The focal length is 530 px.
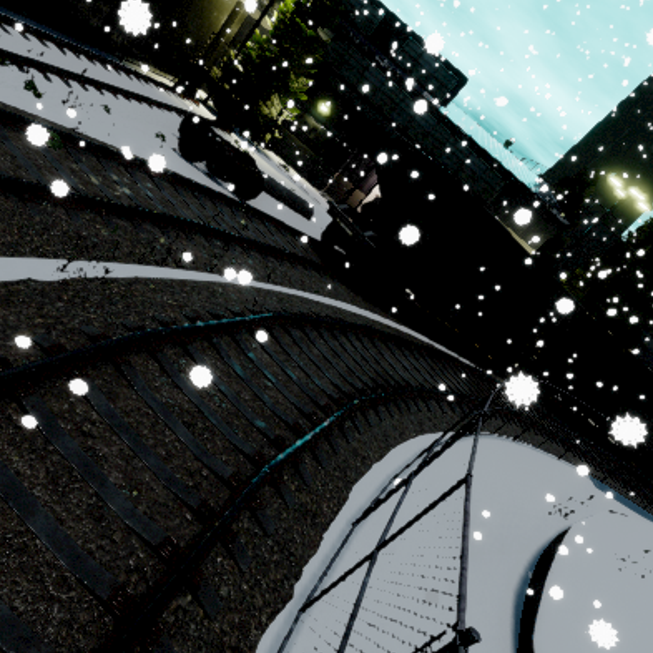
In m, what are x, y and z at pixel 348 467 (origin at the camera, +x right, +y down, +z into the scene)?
(0.27, 2.05, 7.75)

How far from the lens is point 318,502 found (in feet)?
21.2

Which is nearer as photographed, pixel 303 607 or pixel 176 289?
pixel 303 607

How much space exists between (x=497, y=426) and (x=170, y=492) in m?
14.0

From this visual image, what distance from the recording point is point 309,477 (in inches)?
259

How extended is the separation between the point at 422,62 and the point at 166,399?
3401 centimetres

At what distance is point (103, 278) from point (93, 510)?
3308 mm

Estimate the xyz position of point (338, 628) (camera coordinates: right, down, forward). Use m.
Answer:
(0.09, 2.91, 5.09)

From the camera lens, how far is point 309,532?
5.90 m

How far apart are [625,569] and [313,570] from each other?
11.7 metres

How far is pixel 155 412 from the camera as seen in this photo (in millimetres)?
5357

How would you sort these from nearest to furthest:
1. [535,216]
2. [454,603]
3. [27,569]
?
[27,569] → [454,603] → [535,216]

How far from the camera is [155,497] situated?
4.47m

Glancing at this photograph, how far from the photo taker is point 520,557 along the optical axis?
11.0m

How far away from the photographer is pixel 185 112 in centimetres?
2048

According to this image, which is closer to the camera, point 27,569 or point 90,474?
point 27,569

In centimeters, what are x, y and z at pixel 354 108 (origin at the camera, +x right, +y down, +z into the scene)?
(145, -1282, 3231)

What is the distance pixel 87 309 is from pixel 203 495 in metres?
2.63

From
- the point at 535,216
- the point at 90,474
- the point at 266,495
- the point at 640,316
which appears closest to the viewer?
the point at 90,474

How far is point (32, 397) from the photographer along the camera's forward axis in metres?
4.19

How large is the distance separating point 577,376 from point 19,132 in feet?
84.5

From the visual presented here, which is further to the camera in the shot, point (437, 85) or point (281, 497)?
point (437, 85)

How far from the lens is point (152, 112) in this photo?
55.9 feet
